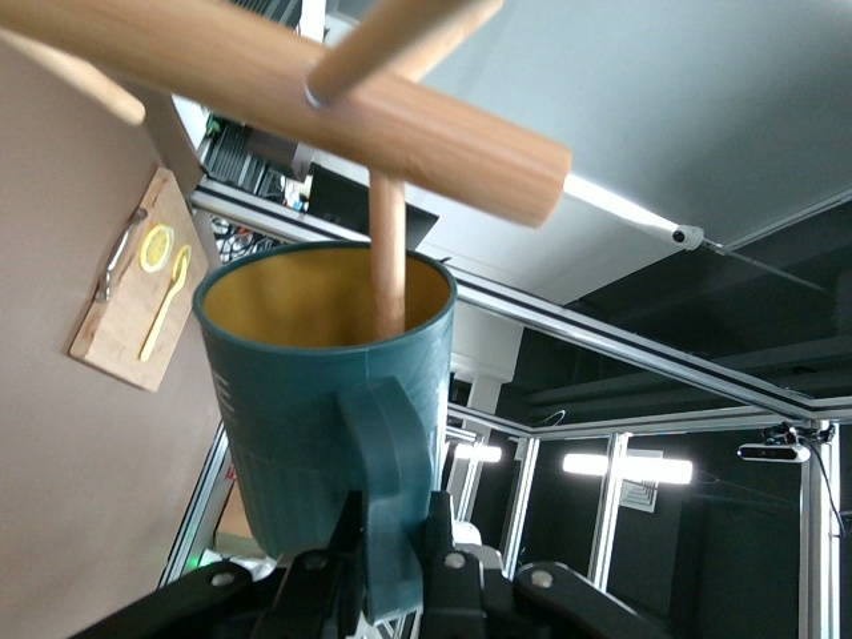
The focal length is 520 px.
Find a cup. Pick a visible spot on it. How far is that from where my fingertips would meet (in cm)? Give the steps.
Where the fingertips would meet: at (397, 520), depth ≈ 16.4 cm
Cup: at (333, 412), depth ≈ 12.9 cm
Forward = object depth − fingertip depth = 12.9 − 16.4 = -3.5 cm
Right of the fingertips ≈ -1.4 cm
Down from the fingertips ≈ -4.1 cm
Total distance = √(forward² + right² + down²) = √((-3.5)² + (-1.4)² + (-4.1)²) = 5.6 cm
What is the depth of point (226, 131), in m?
0.770
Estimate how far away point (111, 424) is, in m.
0.738
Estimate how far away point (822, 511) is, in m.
0.997
